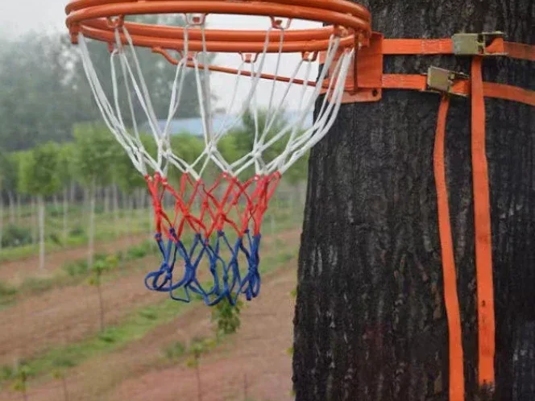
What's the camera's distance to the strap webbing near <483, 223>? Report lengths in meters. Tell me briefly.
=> Seen from the camera, the strap webbing near <483, 223> lies at a depth of 2.07 meters.
